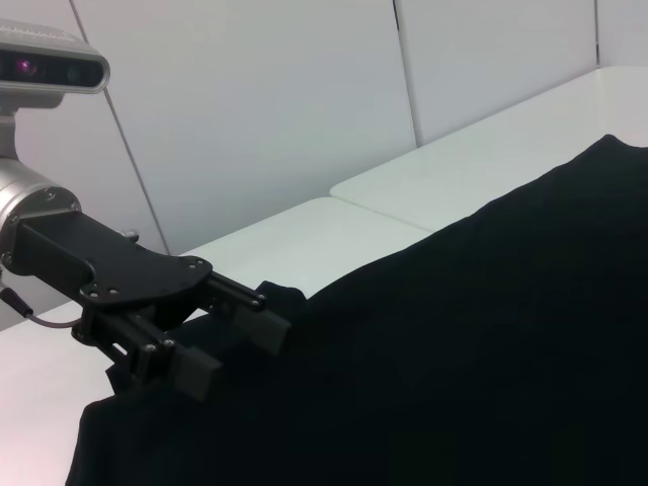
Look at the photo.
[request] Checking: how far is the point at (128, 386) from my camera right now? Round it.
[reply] Roughly 50 centimeters.
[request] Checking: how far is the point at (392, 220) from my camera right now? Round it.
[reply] Roughly 70 centimeters.
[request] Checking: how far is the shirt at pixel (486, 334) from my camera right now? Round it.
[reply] Roughly 46 centimeters.
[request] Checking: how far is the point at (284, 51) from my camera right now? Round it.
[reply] Roughly 79 centimeters.
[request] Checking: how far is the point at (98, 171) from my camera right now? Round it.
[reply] Roughly 72 centimeters.
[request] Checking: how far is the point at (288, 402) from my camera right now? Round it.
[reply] Roughly 44 centimeters.
